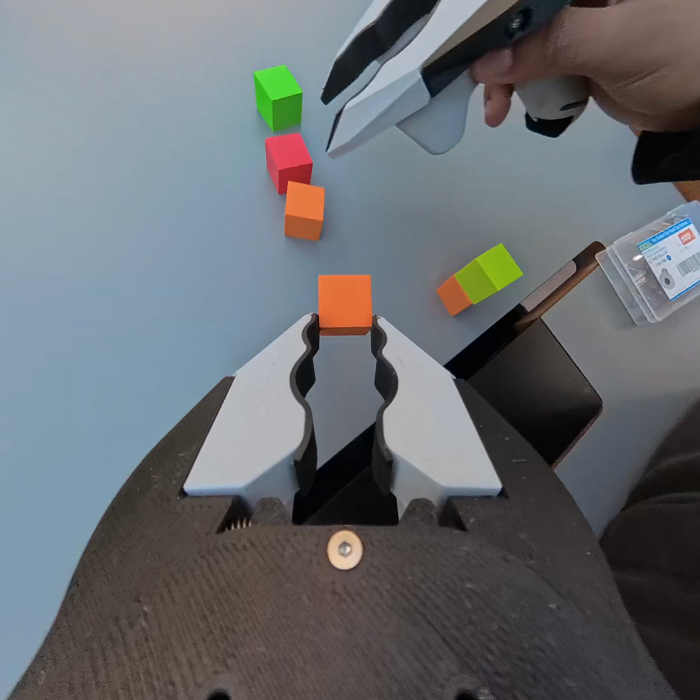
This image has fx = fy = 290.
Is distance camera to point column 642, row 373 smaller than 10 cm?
no

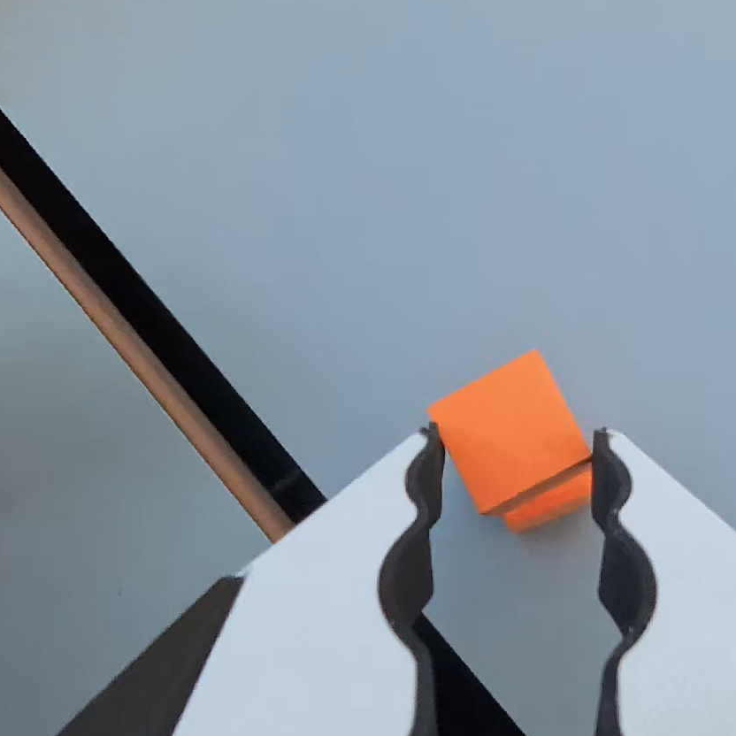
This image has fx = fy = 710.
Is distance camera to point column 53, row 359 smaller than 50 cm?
yes

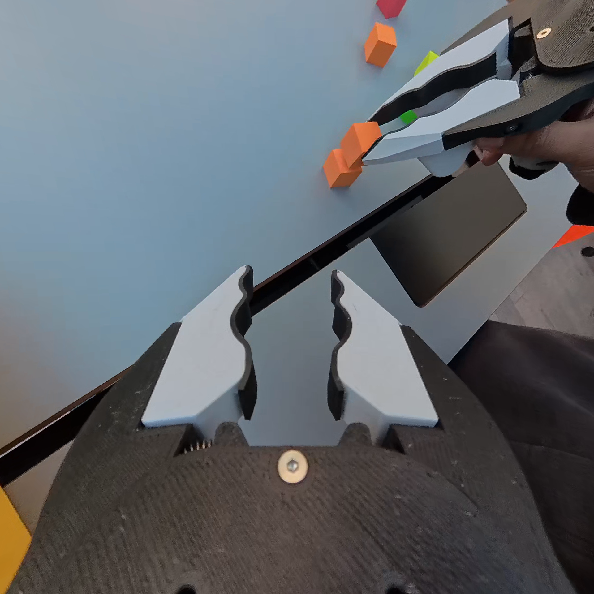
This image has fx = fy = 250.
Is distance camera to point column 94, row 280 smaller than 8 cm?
no

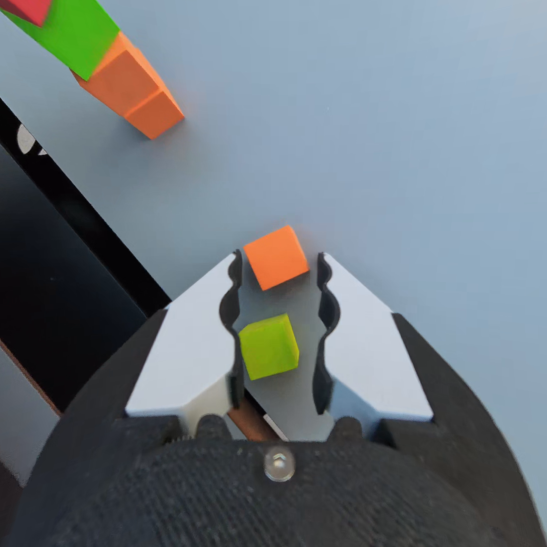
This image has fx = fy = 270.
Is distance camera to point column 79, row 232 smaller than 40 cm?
yes

